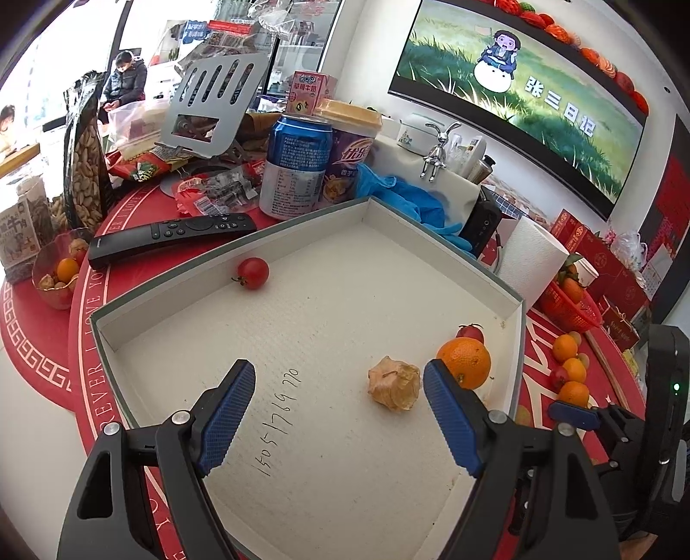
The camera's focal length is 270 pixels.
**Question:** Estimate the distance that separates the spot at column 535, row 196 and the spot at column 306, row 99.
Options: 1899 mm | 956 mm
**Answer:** 1899 mm

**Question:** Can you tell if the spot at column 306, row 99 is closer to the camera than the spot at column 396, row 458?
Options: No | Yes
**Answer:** No

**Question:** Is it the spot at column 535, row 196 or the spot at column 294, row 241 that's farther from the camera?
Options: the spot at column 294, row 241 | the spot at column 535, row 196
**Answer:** the spot at column 535, row 196

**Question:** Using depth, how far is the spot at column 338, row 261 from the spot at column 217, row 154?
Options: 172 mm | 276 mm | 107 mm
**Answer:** 172 mm

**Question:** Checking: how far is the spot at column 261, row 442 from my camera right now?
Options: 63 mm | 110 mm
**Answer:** 110 mm

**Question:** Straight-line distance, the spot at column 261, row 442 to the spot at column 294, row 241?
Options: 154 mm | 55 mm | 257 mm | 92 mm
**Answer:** 154 mm

